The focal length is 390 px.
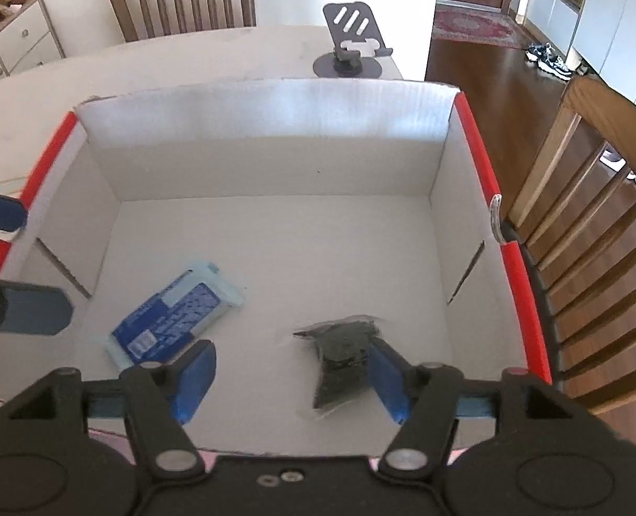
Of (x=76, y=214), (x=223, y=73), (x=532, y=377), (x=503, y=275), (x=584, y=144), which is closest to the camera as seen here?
(x=532, y=377)

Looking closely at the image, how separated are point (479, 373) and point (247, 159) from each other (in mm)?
217

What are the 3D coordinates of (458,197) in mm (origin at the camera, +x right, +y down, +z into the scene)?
(91, -38, 238)

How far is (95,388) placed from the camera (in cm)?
7.7

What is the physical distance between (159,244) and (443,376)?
10.24 inches

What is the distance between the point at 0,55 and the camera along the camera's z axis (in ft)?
2.389

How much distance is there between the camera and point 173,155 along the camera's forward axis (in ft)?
0.920

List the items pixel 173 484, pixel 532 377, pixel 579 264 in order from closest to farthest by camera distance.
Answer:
pixel 173 484, pixel 532 377, pixel 579 264

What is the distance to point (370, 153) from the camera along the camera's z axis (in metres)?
0.281

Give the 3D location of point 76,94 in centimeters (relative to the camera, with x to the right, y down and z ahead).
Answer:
(-33.5, -23.2, 43.8)

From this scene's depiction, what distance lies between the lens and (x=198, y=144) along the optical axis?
272 mm

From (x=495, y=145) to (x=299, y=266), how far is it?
1495 millimetres

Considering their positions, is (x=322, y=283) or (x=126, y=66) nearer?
(x=322, y=283)

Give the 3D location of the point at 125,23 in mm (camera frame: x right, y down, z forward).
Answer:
(-588, -738, 951)

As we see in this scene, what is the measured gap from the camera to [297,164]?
0.292 m

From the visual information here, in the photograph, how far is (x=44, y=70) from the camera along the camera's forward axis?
0.499m

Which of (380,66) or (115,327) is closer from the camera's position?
(115,327)

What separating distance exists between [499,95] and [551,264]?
4.610 feet

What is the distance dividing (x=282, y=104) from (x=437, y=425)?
0.228m

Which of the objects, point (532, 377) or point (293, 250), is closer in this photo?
point (532, 377)

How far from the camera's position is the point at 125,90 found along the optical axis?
428 millimetres

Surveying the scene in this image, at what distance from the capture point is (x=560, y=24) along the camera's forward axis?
1.784 metres

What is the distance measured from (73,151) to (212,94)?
11.2 cm
